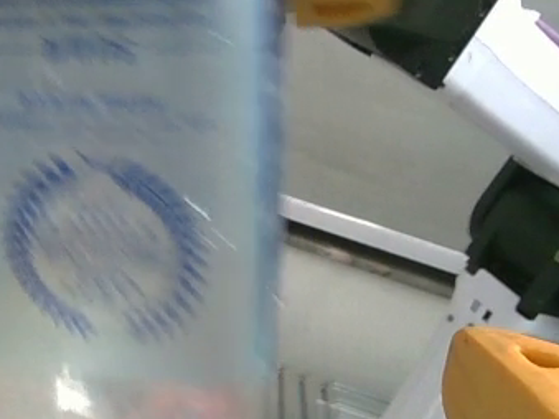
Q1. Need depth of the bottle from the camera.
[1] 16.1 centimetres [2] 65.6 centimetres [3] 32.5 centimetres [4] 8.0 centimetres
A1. [4]

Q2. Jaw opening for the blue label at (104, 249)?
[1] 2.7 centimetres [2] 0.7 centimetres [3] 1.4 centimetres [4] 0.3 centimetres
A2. [1]

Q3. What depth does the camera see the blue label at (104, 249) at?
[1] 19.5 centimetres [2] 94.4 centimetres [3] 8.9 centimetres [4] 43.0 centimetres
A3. [3]

